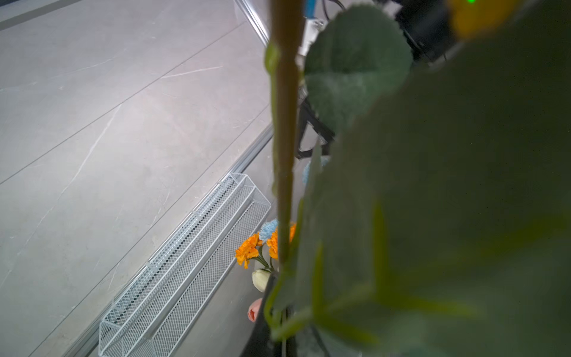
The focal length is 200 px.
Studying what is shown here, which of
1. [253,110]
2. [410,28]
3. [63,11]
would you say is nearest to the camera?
[410,28]

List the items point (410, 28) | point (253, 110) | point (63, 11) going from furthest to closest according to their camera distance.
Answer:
point (253, 110) → point (63, 11) → point (410, 28)

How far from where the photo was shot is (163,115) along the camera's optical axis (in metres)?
0.552

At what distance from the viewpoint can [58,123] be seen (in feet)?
1.413

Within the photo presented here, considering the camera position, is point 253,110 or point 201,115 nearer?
point 201,115

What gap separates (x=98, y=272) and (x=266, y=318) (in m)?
0.614

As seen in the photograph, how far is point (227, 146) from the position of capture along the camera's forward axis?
0.666 meters

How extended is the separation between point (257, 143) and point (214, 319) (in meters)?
0.547

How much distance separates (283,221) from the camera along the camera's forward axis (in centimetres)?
9.3

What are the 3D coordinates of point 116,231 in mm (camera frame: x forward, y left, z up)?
(487, 412, -140)

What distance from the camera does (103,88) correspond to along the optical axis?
47.6 centimetres

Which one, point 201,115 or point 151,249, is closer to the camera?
point 151,249

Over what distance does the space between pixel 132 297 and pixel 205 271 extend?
6.94 inches

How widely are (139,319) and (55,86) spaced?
0.533 metres

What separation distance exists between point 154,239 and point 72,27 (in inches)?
19.68

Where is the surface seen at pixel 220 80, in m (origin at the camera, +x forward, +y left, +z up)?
(0.653, 0.209, 0.275)

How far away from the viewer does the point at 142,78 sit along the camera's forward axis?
0.523m

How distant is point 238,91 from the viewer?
69.2cm

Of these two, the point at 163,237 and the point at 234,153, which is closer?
the point at 163,237

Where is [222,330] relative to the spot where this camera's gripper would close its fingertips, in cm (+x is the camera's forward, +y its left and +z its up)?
(53.4, 19.8, -42.2)

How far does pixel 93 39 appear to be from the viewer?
1.533 feet

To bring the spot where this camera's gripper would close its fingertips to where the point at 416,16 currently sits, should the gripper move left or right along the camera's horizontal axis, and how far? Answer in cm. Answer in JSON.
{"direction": "right", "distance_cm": 10.9}

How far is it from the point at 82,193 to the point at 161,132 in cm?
21.2

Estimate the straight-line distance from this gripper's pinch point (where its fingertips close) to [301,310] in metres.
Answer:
0.029

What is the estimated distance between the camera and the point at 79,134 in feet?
1.477

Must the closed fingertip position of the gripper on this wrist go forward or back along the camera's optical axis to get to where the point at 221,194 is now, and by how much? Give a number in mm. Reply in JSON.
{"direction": "forward", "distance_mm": 535}

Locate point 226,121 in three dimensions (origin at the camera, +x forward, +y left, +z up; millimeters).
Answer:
(665, 193, 153)
